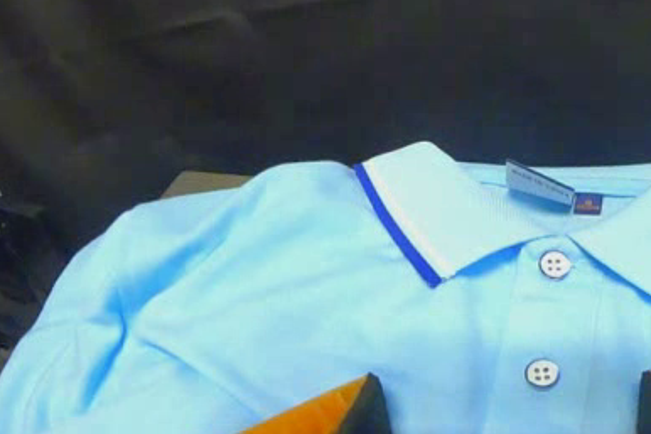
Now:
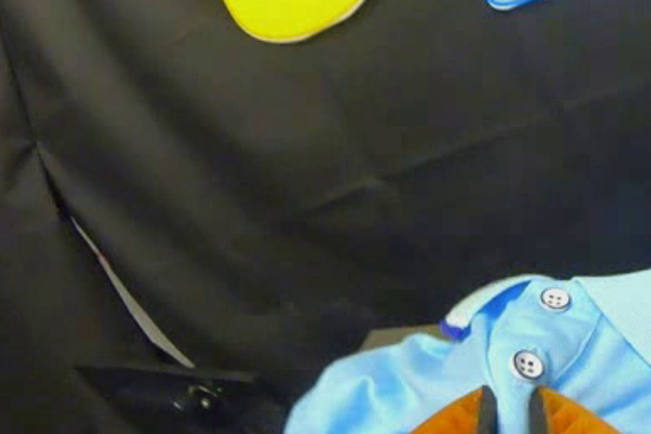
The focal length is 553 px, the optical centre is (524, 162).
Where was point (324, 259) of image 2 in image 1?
[154, 98]
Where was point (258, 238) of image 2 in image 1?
[94, 65]
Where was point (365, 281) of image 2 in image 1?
[189, 129]
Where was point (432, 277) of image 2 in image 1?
[267, 130]
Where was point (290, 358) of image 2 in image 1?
[92, 196]
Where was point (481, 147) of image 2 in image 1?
[349, 8]
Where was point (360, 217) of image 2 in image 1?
[202, 58]
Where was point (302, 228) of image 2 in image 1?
[140, 61]
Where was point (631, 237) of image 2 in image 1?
[474, 137]
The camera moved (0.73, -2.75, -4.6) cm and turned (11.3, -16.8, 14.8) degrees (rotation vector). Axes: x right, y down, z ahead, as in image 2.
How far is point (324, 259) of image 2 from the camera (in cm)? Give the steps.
Match in image 1: (154, 98)
Lens distortion: too large to triangulate
Depth ~ 88.7 cm
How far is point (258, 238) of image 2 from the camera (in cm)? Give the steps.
Match in image 1: (94, 65)
Lens distortion: too large to triangulate
Depth ~ 86.7 cm
